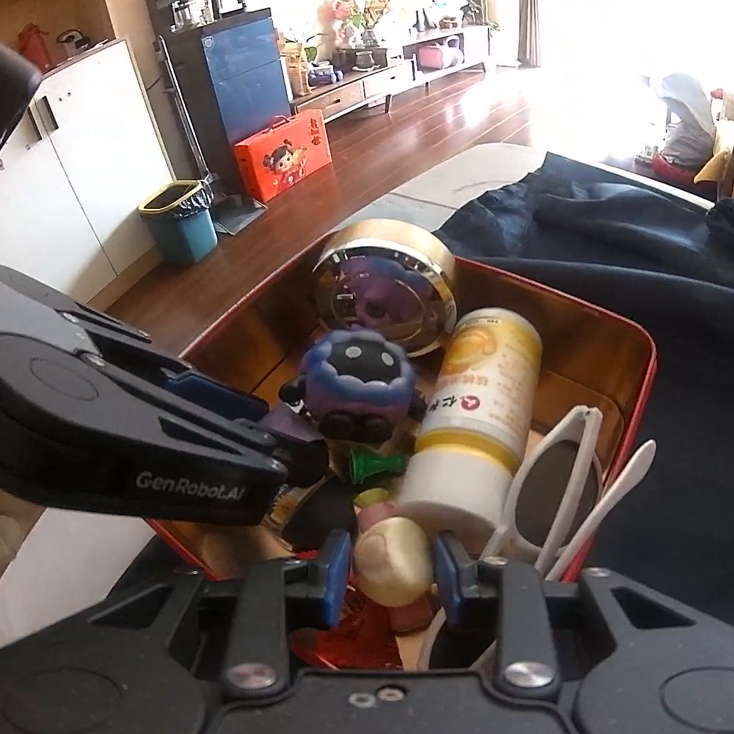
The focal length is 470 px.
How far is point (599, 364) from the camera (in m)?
0.220
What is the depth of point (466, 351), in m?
0.208
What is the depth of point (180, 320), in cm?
147.3
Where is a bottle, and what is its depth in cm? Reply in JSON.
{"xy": [473, 434], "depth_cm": 18.1}
